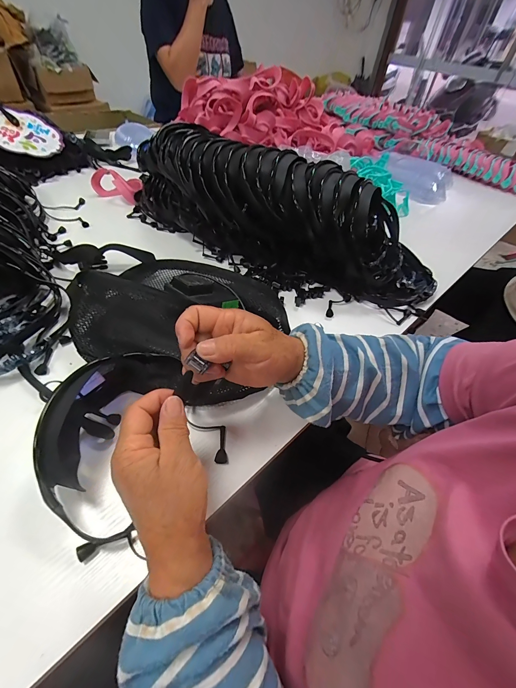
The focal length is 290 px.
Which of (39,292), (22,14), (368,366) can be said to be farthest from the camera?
(22,14)

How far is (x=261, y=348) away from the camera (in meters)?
0.231

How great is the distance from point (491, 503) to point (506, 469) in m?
0.024

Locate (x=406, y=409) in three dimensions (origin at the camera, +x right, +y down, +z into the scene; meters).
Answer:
(0.156, 0.069, 0.302)

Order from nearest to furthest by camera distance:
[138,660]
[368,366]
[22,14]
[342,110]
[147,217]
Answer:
[138,660] < [368,366] < [147,217] < [342,110] < [22,14]

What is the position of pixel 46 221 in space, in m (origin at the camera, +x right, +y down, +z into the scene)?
(-0.408, -0.236, 0.555)

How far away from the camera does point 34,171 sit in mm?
654

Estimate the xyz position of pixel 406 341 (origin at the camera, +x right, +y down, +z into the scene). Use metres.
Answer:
(0.166, -0.003, 0.323)

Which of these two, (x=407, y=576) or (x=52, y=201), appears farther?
(x=52, y=201)

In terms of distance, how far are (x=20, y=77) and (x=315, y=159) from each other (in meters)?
1.868

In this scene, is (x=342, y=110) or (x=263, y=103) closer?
(x=263, y=103)

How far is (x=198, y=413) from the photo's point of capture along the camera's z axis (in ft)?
1.036

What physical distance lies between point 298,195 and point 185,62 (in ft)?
3.319

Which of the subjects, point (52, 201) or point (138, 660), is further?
point (52, 201)

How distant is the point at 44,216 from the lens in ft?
1.825

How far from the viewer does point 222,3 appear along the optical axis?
111.0 centimetres

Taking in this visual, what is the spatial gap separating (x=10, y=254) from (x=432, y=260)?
101.6cm

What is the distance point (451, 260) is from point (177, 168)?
0.836 metres

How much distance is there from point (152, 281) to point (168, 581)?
15.10 inches

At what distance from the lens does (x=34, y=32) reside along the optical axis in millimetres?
1520

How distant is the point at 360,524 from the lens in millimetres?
252

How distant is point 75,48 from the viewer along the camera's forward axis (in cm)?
164.5

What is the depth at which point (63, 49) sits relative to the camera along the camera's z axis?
158.0 cm
